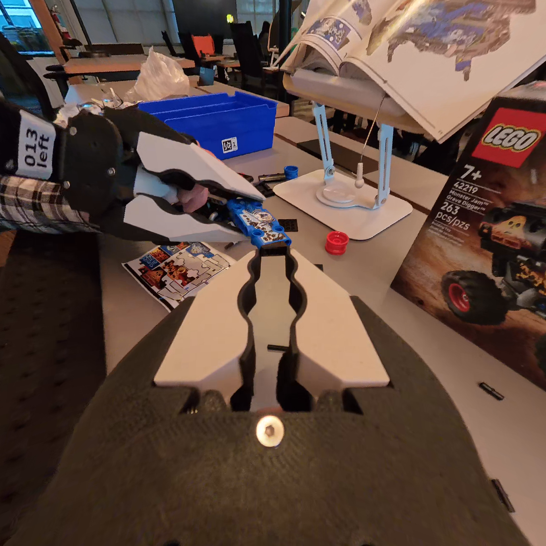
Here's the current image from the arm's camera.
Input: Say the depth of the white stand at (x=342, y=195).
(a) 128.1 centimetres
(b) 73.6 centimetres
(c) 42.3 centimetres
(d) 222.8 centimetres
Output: c
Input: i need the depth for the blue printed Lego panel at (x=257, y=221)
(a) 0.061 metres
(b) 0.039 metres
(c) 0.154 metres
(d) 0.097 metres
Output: c
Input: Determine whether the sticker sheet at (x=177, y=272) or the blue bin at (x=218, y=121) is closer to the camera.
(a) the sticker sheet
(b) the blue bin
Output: a
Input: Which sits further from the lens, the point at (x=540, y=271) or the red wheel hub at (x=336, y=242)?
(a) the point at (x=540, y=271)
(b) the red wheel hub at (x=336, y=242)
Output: b
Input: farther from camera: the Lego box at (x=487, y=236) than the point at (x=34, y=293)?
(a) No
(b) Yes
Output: a
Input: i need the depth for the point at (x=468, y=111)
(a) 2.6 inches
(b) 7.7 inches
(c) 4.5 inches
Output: b
